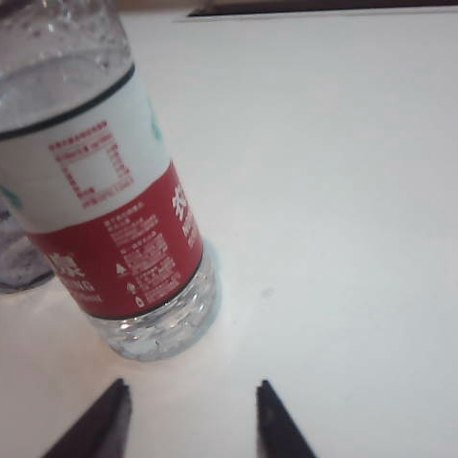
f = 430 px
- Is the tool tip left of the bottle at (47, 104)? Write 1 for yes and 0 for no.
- 0
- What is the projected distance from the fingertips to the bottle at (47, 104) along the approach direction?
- about 0.058 m
